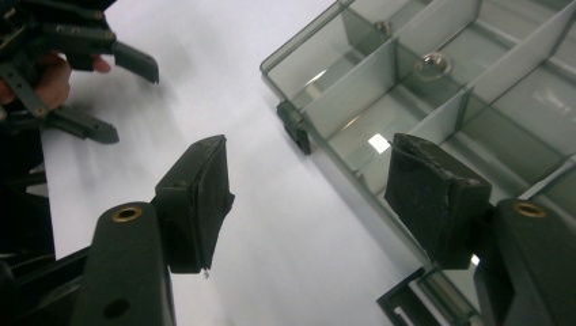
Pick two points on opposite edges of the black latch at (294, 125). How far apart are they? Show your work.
Actual span ≈ 3.8 cm
Edges: (282, 101), (309, 154)
Span in pixels = √((309 - 282)² + (154 - 101)²) = 59 px
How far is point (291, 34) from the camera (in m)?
0.245
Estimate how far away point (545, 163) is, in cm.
12.2
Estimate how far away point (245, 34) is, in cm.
26.8
